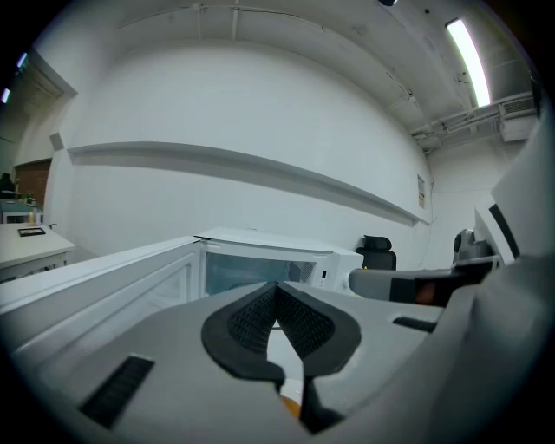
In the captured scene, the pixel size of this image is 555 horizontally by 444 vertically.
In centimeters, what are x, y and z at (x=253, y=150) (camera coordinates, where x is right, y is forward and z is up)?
(-15.9, 82.4, 47.8)

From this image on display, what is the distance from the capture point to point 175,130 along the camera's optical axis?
665mm

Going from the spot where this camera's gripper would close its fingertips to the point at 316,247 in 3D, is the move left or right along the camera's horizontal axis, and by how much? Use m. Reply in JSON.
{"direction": "right", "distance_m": 0.106}

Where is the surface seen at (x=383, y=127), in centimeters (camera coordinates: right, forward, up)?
(145.9, 126.3, 126.6)

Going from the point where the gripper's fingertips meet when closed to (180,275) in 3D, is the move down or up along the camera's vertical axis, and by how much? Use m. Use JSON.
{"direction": "down", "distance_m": 0.043}

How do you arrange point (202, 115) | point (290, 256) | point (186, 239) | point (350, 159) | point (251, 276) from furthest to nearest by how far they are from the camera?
point (350, 159) → point (202, 115) → point (251, 276) → point (290, 256) → point (186, 239)

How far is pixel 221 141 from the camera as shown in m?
0.762

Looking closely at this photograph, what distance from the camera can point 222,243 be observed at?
0.894ft

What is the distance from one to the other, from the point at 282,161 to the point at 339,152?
56.8 cm

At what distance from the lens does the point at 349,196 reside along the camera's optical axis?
4.067ft

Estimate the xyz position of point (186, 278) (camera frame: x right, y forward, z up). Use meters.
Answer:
(-0.171, 0.208, -0.111)

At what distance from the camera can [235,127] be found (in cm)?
78.1

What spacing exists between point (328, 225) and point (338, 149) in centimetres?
69.5

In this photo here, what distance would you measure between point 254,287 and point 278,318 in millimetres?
38

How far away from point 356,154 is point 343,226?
0.728 meters

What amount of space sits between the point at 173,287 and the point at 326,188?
1.244 meters

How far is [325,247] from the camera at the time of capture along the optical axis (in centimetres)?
37.8

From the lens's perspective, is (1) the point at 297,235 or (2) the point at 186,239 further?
(1) the point at 297,235

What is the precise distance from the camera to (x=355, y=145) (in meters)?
1.080

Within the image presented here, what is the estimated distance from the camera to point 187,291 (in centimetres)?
21.0

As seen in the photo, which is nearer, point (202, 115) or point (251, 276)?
point (251, 276)

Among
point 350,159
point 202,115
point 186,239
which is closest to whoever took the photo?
point 186,239

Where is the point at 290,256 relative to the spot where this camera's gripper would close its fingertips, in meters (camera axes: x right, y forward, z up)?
(0.024, 0.202, -0.035)

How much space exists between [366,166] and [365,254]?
893 mm

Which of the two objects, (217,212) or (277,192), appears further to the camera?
(277,192)

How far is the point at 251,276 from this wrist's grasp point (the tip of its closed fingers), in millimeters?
502

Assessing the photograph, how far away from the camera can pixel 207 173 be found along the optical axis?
88.3cm
